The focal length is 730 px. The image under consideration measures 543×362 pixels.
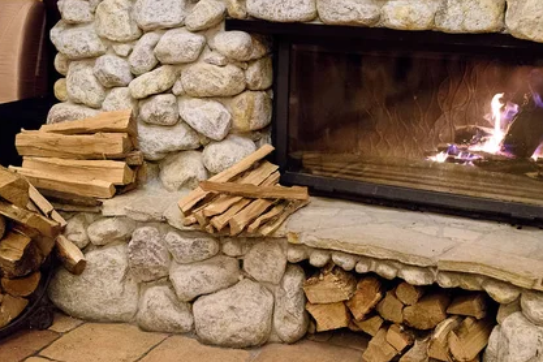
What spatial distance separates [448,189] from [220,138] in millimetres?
836

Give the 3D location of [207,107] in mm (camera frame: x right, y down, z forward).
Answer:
(-231, -267, 2642)

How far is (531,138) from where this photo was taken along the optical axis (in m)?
2.51

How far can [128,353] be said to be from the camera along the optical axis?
2.46 m

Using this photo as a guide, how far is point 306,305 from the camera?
247 centimetres

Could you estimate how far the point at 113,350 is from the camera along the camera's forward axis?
97.5 inches

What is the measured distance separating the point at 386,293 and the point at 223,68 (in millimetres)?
967

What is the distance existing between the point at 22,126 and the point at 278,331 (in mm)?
1389

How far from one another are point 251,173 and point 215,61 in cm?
42

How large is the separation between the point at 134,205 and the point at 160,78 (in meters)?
0.47

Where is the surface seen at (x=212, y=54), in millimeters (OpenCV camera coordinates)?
(-211, -457, 2612)

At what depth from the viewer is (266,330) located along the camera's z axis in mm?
2482

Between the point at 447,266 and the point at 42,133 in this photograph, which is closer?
the point at 447,266

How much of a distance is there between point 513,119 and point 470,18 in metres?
0.47

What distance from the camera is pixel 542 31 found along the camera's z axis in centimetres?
213

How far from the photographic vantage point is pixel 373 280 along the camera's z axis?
7.91 ft

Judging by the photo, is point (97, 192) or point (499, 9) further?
point (97, 192)

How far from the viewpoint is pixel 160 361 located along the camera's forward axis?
7.90 feet

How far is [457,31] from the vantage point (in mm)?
2255

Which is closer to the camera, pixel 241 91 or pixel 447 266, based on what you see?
pixel 447 266

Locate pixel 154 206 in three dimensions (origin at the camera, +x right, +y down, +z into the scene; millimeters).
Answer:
(-411, 89, 2571)
